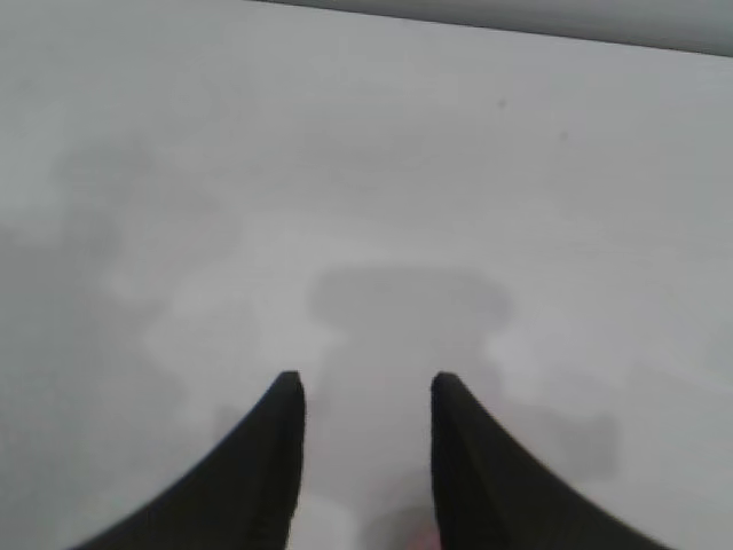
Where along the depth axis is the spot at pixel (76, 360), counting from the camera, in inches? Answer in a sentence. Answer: In camera coordinates, the spot at pixel (76, 360) has a depth of 10.8 in.
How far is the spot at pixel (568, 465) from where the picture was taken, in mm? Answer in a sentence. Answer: The spot at pixel (568, 465) is at a depth of 252 mm.
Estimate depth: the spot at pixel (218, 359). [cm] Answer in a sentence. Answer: Measured from the camera, the spot at pixel (218, 359) is 26.9 cm away.
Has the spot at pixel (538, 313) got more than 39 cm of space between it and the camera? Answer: no
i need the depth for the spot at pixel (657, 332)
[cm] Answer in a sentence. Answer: From the lens, the spot at pixel (657, 332) is about 27.1 cm away.
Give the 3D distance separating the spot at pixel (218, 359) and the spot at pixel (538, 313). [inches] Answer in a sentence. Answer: The vector from the spot at pixel (218, 359) to the spot at pixel (538, 313) has a length of 5.9 in.
